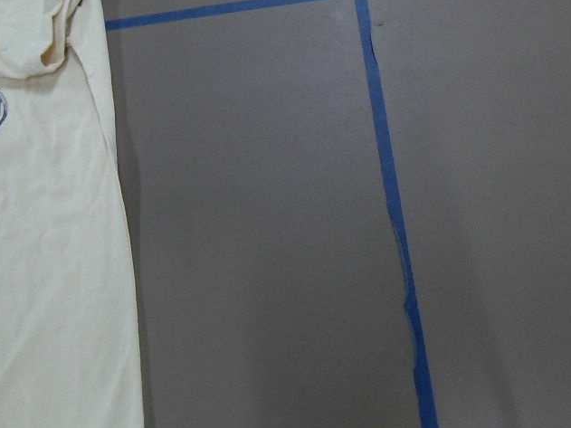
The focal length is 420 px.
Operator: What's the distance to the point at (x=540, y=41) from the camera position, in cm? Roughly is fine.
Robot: Approximately 32 cm.
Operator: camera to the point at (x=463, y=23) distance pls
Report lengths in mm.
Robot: Approximately 328 mm.
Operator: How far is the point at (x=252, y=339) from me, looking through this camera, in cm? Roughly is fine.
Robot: Approximately 28 cm.
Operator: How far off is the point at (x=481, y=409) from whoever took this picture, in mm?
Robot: Approximately 256 mm.
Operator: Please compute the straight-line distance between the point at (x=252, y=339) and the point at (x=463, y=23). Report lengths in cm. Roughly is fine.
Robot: Approximately 29 cm.
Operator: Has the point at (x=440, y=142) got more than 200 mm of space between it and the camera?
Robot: Yes.
